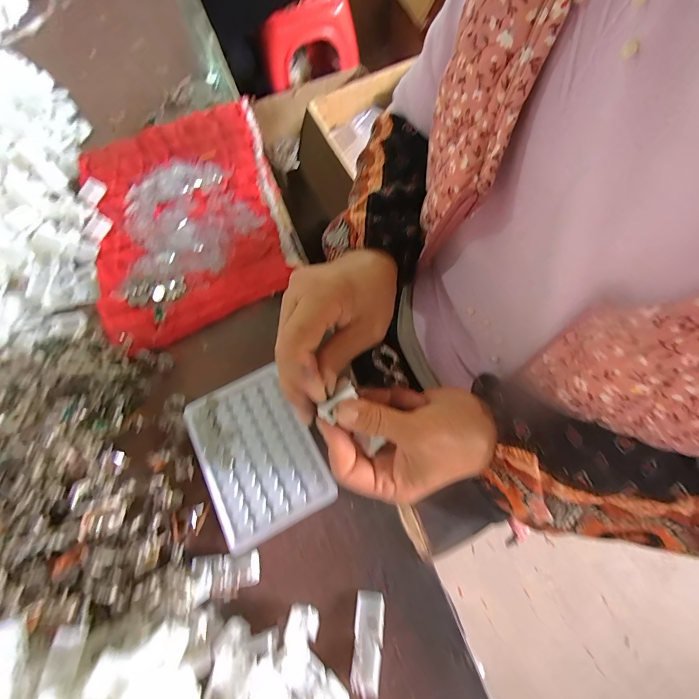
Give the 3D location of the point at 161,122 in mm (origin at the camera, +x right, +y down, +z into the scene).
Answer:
(-253, -306, 476)

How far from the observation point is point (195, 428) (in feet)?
1.04

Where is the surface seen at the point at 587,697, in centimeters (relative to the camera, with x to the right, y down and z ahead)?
(52.7, 77.1, 78.3)

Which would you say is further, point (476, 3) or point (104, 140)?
point (104, 140)

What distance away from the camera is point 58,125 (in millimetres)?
475

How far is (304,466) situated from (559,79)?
30.3 cm

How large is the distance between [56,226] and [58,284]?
0.09 meters

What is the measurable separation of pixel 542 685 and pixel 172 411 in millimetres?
1014

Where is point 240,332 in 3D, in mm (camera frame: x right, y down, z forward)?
(-113, -18, 367)

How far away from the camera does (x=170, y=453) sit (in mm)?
319

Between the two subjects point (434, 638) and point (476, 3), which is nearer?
point (476, 3)

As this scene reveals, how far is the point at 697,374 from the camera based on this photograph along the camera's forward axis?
0.547 feet

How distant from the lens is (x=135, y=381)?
0.34m

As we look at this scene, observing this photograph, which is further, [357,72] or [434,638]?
[357,72]

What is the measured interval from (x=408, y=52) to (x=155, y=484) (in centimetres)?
185.2

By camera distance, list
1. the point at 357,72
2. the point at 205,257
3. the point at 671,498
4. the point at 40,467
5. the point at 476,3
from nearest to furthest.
the point at 476,3
the point at 671,498
the point at 40,467
the point at 205,257
the point at 357,72

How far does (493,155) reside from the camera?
19.9 centimetres

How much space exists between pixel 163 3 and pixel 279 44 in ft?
1.51

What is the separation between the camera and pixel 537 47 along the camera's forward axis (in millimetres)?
167

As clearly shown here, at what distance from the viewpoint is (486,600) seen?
86.2 centimetres

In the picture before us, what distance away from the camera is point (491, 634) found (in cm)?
82.3

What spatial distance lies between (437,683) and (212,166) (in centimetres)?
55.4

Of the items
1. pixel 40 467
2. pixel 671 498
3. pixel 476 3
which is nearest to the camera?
pixel 476 3
